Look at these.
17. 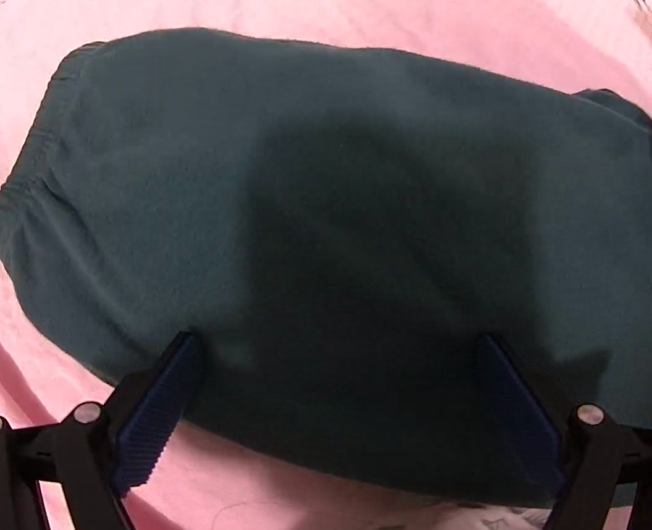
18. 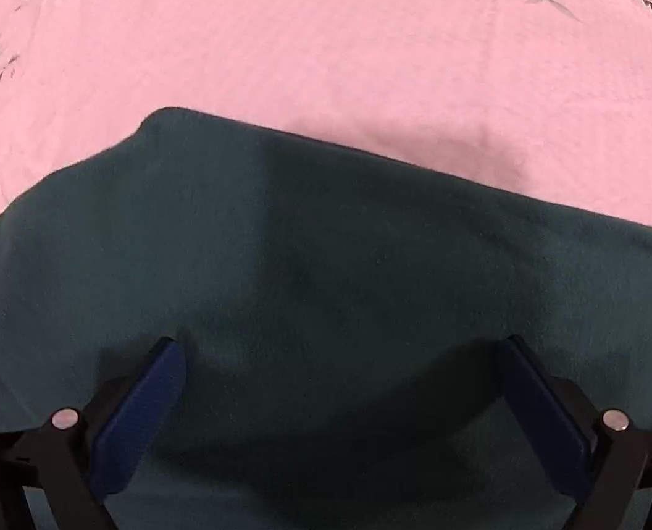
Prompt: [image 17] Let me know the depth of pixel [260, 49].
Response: 12.2 centimeters, roughly.

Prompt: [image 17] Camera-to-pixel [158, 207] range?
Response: Roughly 11.5 centimeters from the viewpoint.

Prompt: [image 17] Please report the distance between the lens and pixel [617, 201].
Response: I'd estimate 11.8 centimeters.

